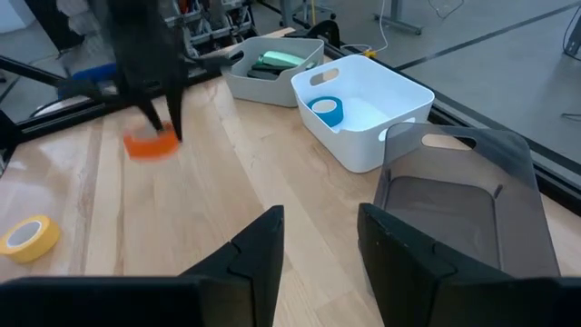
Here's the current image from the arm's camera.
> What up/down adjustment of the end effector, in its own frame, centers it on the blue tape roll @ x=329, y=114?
down 3.8 cm
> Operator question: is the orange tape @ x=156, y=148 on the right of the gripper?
no
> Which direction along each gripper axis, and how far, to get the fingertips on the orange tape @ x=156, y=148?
left 16.5 cm, down 4.5 cm and forward 22.5 cm
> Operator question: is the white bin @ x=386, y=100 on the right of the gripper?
yes
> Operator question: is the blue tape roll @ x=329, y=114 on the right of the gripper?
yes
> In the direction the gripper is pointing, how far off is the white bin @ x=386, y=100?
39.7 cm
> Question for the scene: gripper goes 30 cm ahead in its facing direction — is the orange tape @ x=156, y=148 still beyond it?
no
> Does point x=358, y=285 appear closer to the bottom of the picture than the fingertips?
yes
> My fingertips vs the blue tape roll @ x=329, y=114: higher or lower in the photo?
lower
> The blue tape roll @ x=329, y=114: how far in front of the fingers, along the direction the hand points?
38.7 cm
